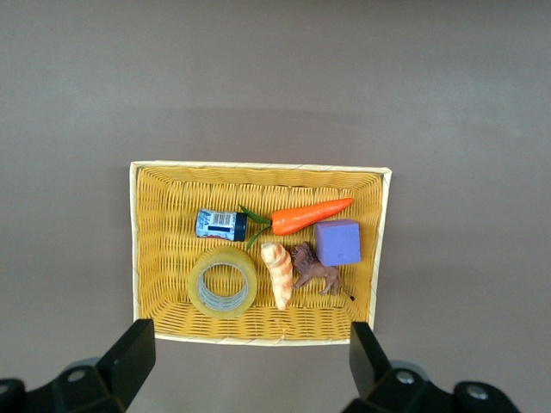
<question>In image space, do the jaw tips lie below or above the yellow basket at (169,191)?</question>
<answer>below</answer>
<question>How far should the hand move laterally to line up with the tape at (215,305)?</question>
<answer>left: 8.6 cm</answer>
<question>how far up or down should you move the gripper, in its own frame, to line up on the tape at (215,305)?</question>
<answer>down: 14.2 cm</answer>
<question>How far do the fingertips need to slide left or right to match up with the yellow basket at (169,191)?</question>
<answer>left: 16.3 cm</answer>
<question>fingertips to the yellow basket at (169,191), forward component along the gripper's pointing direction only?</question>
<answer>approx. 38.8 cm</answer>
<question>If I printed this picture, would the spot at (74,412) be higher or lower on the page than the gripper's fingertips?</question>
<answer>lower</answer>
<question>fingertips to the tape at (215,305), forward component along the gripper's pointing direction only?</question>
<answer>approx. 36.1 cm</answer>
